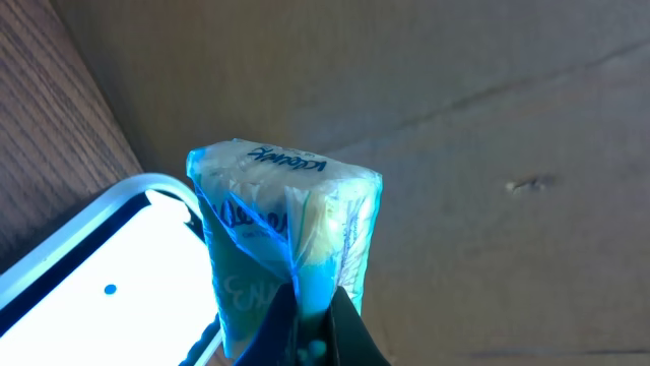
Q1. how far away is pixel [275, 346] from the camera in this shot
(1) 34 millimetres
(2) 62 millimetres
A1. (2) 62 millimetres

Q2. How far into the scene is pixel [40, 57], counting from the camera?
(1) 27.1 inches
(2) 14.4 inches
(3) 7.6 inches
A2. (3) 7.6 inches

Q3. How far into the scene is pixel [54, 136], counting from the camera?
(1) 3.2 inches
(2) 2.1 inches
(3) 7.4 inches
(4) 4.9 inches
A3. (3) 7.4 inches

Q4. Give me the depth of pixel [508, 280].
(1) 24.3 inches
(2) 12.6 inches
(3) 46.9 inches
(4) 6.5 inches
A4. (4) 6.5 inches

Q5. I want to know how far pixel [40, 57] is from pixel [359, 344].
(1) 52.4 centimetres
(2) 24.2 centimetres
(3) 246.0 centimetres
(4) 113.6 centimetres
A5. (2) 24.2 centimetres

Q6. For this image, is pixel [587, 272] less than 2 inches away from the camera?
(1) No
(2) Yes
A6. (1) No

